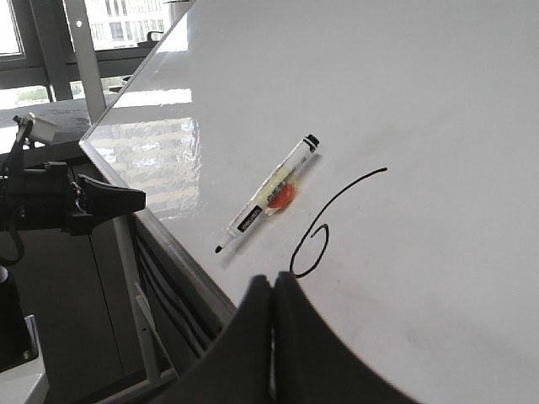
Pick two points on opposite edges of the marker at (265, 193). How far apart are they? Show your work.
Physical span ~ 14.8 cm
Endpoints: (216, 252), (314, 137)
Apparent span = sqrt((314 - 216)**2 + (252 - 137)**2) = 151 px
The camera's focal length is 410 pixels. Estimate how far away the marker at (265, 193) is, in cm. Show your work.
Distance from the camera = focal length * physical span / apparent span = 410 * 14.8 / 151 = 40.2 cm
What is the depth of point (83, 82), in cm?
88.5
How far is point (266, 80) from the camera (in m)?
0.528
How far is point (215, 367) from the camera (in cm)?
6.9
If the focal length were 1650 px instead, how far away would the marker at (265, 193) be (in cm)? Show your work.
Distance from the camera = focal length * physical span / apparent span = 1650 * 14.8 / 151 = 161.7 cm
